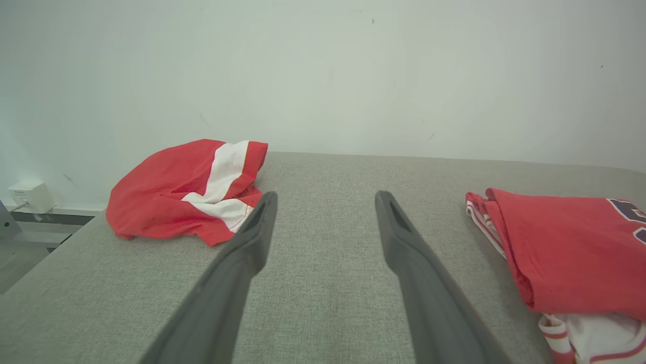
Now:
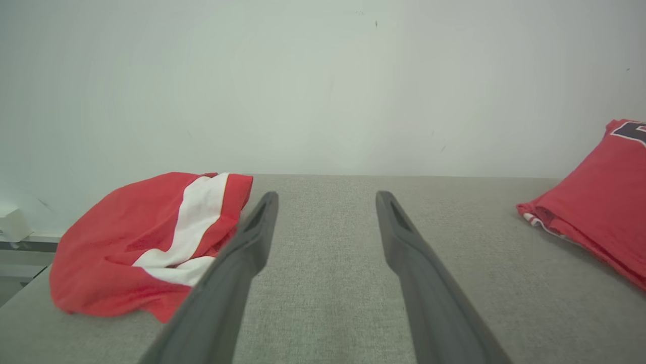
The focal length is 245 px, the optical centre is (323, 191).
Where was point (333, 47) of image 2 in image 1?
[335, 42]
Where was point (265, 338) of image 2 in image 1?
[278, 253]
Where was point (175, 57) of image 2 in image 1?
[195, 47]
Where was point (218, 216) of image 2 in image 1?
[240, 173]
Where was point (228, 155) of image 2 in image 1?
[239, 137]
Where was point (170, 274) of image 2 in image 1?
[209, 207]
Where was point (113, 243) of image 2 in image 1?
[158, 191]
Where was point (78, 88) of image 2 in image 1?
[106, 73]
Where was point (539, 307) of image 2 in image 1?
[485, 242]
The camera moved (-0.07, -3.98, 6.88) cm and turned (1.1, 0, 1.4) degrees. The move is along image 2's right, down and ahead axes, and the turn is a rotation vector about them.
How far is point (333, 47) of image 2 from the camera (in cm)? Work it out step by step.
In image 1: (335, 42)
Lens distortion: small
Corrected for the turn = (335, 42) rotated by (-1.1, 0, -1.4) degrees = (331, 48)
Parallax in x = 331 − 333 = -2 px, too small to triangulate
Estimated depth ≈ 46.8 cm
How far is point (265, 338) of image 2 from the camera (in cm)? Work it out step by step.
In image 1: (278, 253)
Lens distortion: small
Corrected for the turn = (278, 253) rotated by (-1.1, 0, -1.4) degrees = (279, 259)
Parallax in y = 259 − 338 = -79 px
Pixels from centre = 259 − 191 = 68 px
Depth = (focal length × move down − pixels from centre × move ahead) / parallax = (245 × (-3.98) − 68 × 6.88) / (-79) = (-975.1 − 467.84) / (-79) = -1442.94 / (-79) = 18.3 cm
